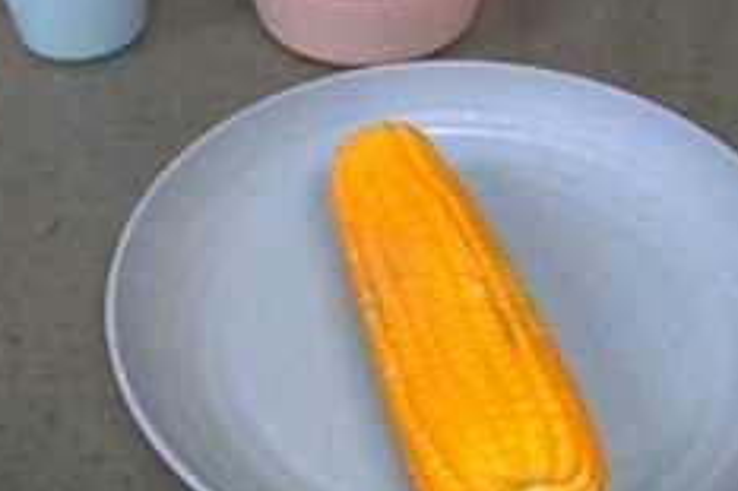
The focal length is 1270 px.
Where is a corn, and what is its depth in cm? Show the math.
Location: (460, 324)
Opposite edges: (374, 367), (536, 311)
Apparent span = sqrt((536 - 374)**2 + (367 - 311)**2) = 171 px
Actual span ~ 5.0 cm
Depth = focal length * actual span / apparent span = 1270 * 5.0 / 171 = 37.1 cm
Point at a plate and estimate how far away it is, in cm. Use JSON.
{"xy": [676, 299], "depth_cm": 42.2}
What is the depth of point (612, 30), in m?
0.577
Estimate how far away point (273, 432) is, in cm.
37.8
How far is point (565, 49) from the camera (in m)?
0.564
